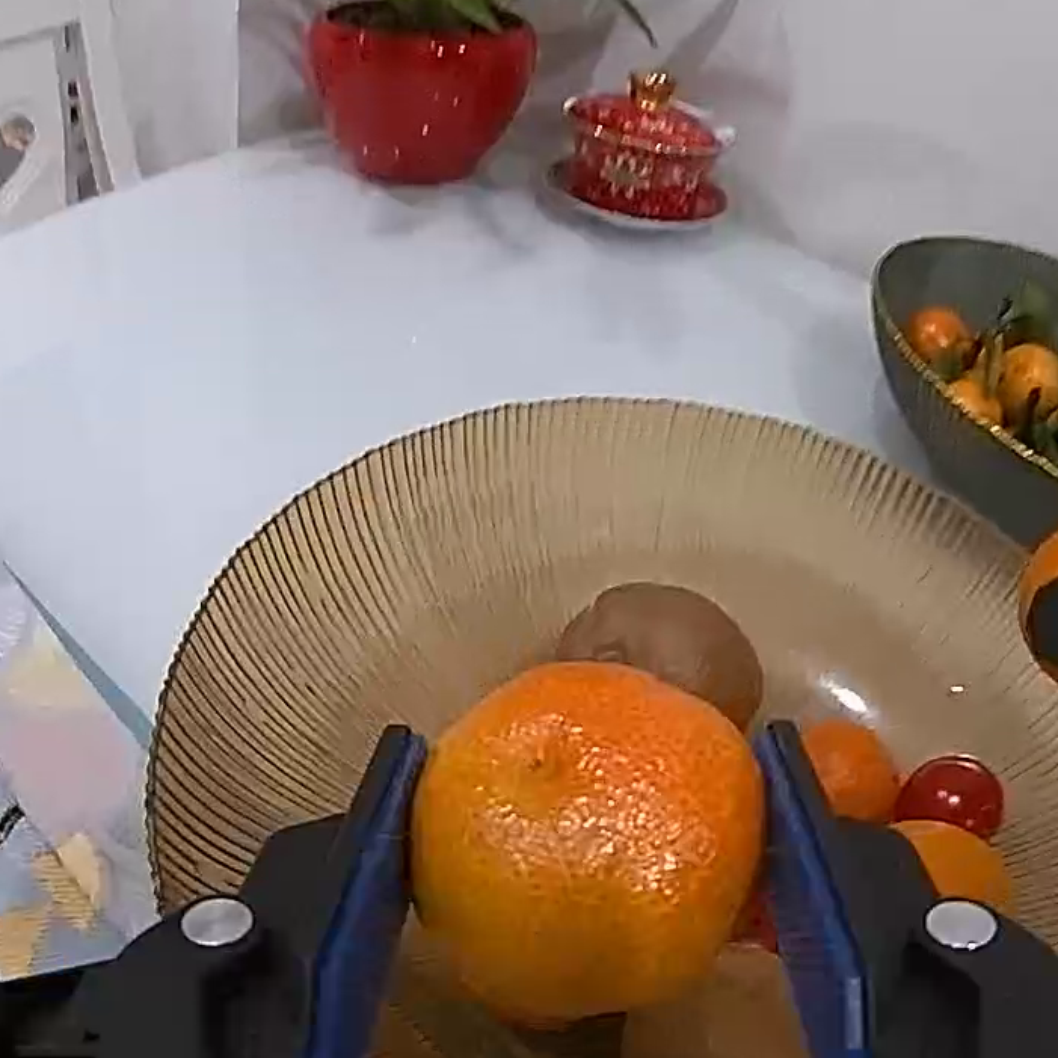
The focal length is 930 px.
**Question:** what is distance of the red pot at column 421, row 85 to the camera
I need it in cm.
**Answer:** Roughly 52.7 centimetres from the viewpoint.

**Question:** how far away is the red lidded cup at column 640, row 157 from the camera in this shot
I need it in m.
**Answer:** That's 0.531 metres.

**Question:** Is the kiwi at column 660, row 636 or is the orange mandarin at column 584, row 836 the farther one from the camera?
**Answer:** The kiwi is the farther one.

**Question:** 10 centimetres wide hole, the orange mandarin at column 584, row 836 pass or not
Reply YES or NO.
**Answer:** YES

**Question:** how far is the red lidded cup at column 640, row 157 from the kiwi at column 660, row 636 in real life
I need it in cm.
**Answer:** Best guess: 37.1 centimetres.

